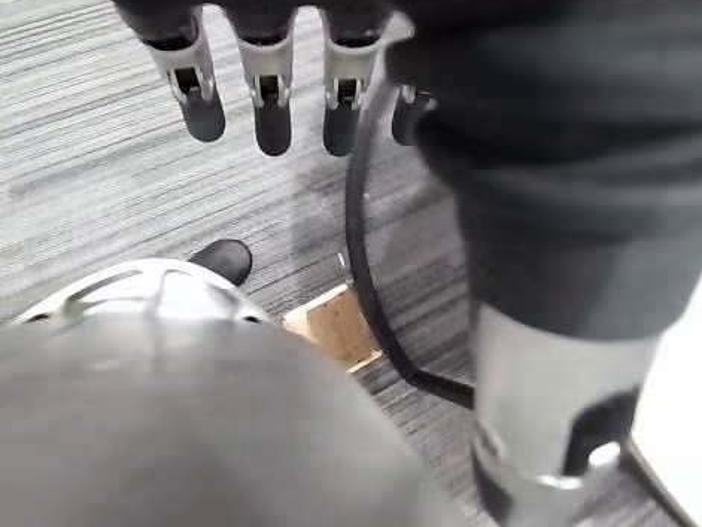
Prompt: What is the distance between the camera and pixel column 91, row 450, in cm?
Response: 12.5 centimeters.

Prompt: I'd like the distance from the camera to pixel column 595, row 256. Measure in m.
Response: It's 0.064 meters away.

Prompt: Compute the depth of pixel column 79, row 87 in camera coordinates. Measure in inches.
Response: 21.5 inches or so.

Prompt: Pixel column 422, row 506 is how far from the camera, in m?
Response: Approximately 0.125 meters.

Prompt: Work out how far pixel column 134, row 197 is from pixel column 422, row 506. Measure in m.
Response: They're about 0.542 meters apart.

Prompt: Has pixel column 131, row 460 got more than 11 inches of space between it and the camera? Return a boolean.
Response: False

